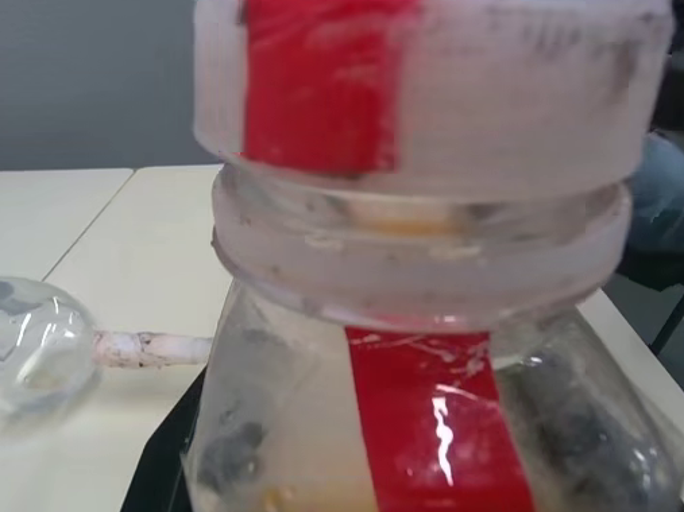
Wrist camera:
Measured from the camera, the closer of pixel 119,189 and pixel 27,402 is pixel 27,402.
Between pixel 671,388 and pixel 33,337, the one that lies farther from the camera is pixel 671,388.
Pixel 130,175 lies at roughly 55.5 centimeters from the camera.
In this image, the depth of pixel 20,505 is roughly 20.7 centimeters.
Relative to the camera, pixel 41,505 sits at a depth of 20.7 centimeters.
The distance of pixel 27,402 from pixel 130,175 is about 36.5 centimeters.
